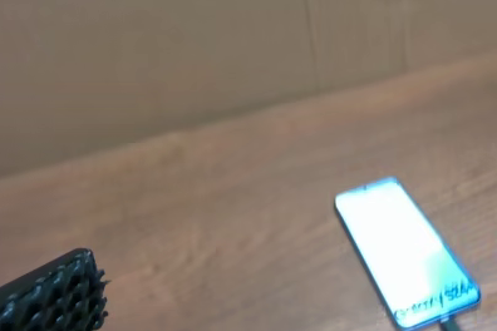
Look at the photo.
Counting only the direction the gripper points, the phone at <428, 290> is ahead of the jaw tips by 7.0 in.
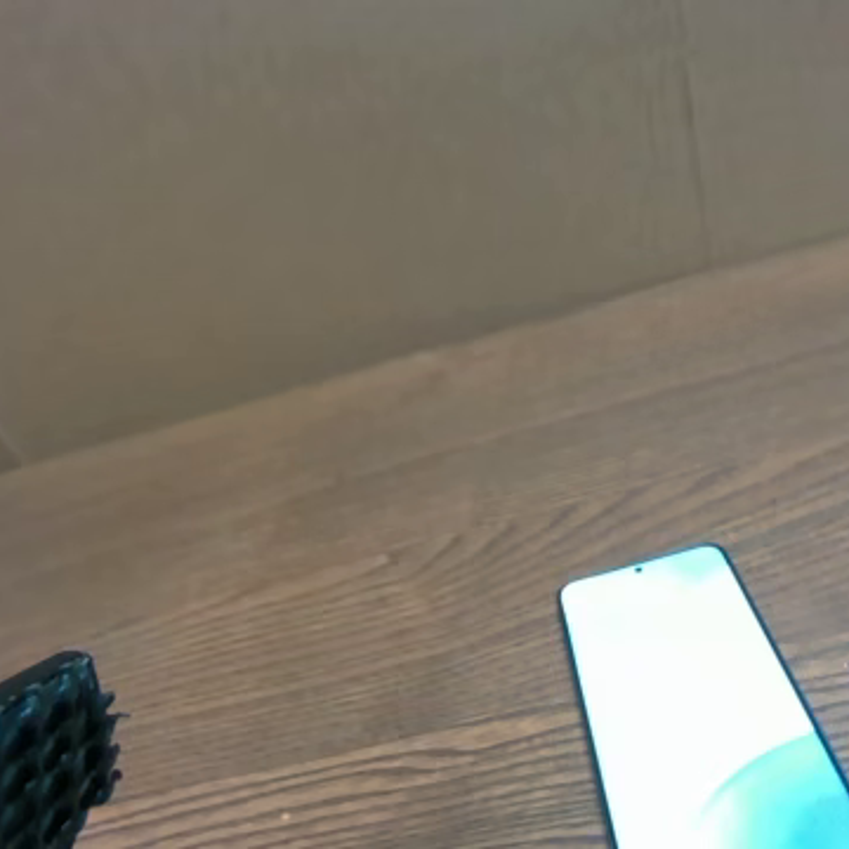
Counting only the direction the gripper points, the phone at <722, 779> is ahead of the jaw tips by 4.1 in.
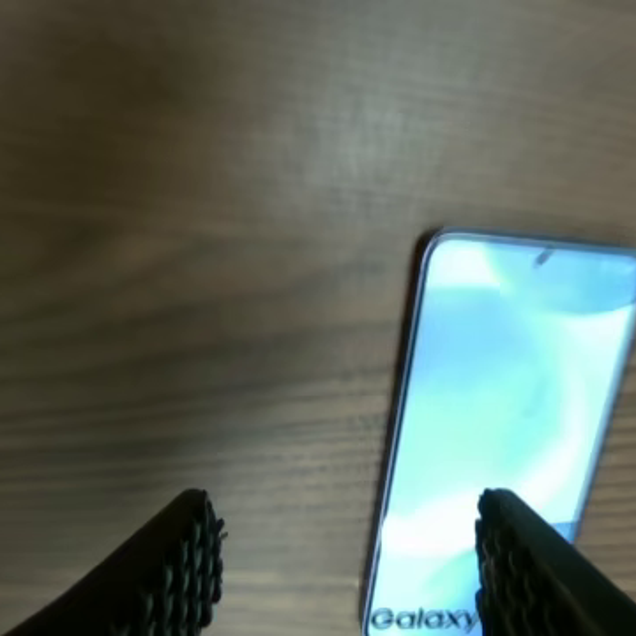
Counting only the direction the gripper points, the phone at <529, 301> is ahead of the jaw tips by 3.8 in.
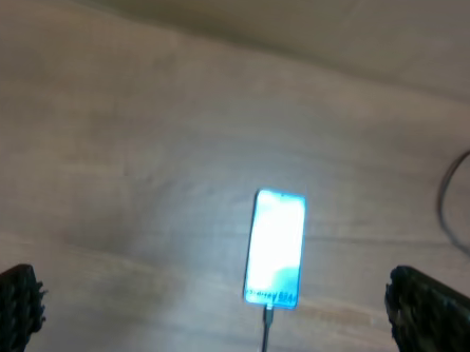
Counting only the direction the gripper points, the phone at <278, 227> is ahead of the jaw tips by 13.3 in.
